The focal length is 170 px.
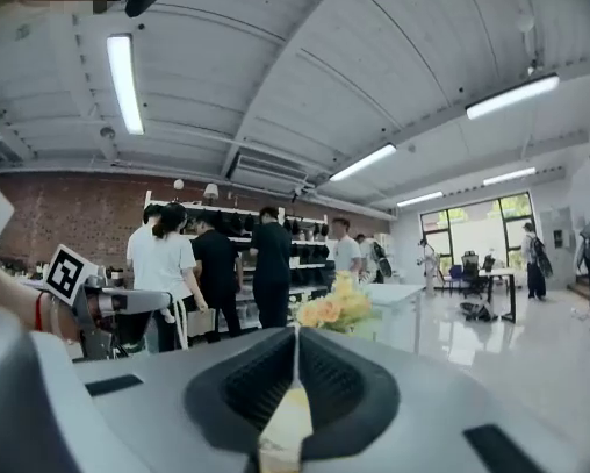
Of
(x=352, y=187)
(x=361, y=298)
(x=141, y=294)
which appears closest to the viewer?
(x=141, y=294)

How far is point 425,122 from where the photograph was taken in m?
1.81

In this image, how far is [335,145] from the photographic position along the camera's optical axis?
2684 millimetres

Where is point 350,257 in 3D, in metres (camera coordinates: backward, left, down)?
(-1.830, -0.598, 0.226)

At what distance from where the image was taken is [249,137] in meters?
2.45

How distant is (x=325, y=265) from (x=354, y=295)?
3025mm

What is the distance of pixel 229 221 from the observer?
8.344 ft

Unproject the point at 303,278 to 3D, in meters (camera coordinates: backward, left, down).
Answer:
(-3.057, -0.154, 0.748)

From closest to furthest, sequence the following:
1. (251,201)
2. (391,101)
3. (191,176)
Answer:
(391,101) → (191,176) → (251,201)

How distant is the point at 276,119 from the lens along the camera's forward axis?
2110 mm

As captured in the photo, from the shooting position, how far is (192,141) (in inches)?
92.88

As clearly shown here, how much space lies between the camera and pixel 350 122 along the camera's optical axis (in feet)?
7.01

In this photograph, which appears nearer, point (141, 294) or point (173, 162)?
point (141, 294)

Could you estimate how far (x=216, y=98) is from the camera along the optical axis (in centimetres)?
168.3

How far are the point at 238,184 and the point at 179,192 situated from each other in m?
1.09

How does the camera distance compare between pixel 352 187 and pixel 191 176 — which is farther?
pixel 352 187

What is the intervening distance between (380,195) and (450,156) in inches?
83.75

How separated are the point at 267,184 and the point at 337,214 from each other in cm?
213.7

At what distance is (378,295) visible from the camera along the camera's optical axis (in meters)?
1.31

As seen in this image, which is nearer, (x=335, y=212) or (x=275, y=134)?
(x=275, y=134)

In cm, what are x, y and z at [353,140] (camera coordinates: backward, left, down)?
(-250.7, -92.4, -154.5)

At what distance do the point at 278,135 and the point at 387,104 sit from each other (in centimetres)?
157.4

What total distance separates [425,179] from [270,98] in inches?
149.33
